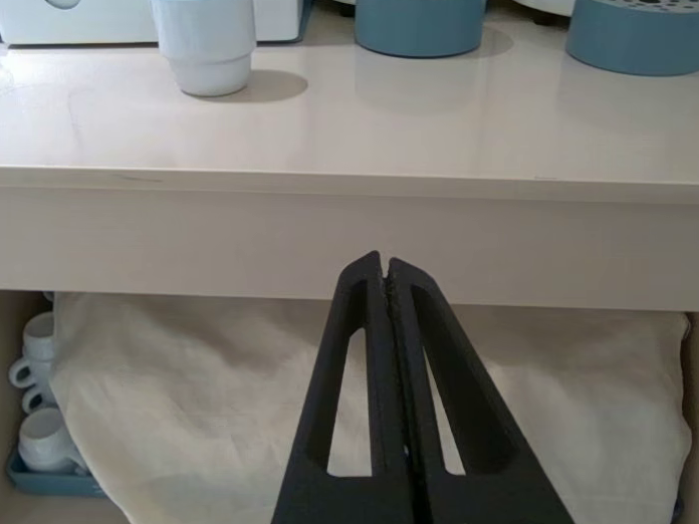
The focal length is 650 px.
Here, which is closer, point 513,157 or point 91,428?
point 513,157

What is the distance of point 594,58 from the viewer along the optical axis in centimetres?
57.1

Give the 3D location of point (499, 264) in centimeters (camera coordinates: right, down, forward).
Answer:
(10.1, 0.2, 44.6)

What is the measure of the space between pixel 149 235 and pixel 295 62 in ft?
0.73

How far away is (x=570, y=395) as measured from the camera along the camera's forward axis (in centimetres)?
67.0

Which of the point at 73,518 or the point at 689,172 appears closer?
the point at 689,172

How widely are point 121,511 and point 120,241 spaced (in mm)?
447

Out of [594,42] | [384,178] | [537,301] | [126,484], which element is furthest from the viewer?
[126,484]

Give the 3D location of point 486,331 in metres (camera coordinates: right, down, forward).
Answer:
(0.145, 0.074, 0.695)

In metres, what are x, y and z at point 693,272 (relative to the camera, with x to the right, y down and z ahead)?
(0.231, 0.007, 0.445)

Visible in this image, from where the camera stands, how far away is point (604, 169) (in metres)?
0.42

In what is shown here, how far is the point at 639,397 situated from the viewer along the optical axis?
2.256 feet

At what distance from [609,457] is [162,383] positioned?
0.48m

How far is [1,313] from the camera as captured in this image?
0.76 meters

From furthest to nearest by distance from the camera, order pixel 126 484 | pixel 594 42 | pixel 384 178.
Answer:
pixel 126 484
pixel 594 42
pixel 384 178

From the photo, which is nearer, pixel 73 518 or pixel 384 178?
pixel 384 178

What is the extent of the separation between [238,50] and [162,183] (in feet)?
0.46

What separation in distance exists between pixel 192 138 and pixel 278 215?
3.36 inches

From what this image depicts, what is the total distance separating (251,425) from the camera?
696 millimetres

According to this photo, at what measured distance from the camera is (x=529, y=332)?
699 millimetres

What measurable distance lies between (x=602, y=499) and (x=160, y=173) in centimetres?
57.4

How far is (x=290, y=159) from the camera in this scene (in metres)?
0.43

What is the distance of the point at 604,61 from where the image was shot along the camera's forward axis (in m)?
0.57
